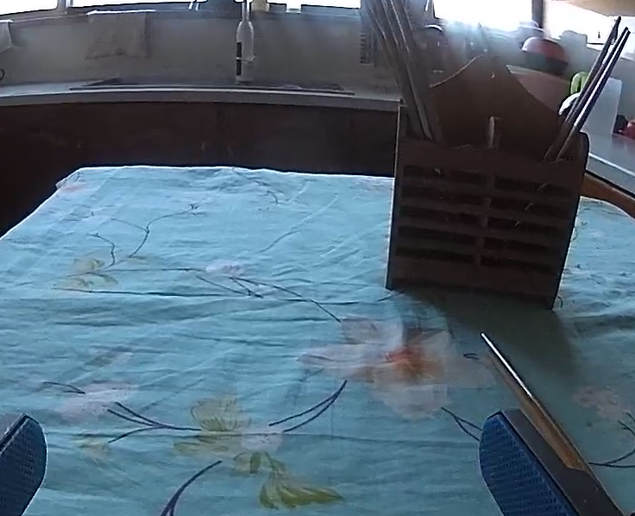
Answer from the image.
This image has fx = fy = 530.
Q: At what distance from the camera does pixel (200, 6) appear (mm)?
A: about 1719mm
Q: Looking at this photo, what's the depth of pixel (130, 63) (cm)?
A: about 175.8cm
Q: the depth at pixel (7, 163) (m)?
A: about 1.331m
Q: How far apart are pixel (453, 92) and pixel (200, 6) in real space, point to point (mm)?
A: about 1599mm
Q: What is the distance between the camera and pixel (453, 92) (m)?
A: about 0.411m
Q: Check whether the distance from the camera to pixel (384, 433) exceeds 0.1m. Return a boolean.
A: true
